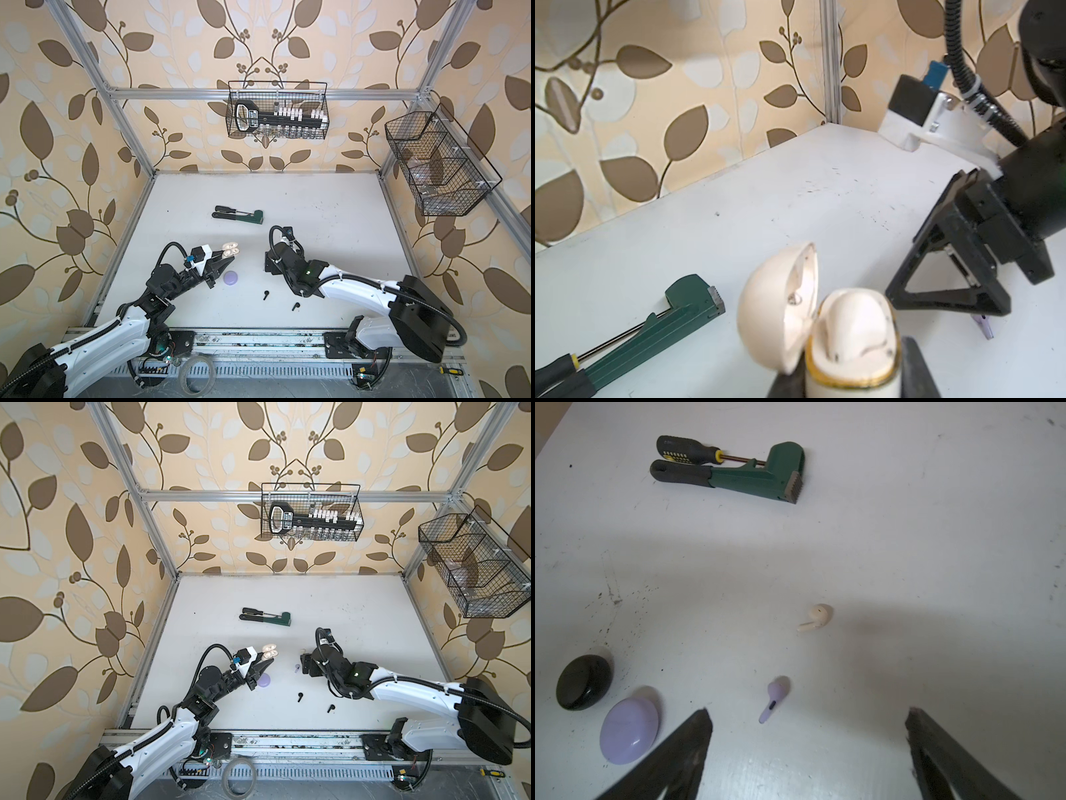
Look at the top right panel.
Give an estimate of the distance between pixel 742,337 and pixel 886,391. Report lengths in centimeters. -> 4 cm
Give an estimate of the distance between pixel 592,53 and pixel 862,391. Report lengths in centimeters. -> 60 cm
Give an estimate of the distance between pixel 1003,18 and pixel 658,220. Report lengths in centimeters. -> 72 cm
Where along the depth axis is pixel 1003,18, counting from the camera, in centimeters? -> 55 cm
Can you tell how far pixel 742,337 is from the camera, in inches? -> 3 in
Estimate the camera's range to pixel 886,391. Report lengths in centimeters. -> 7 cm
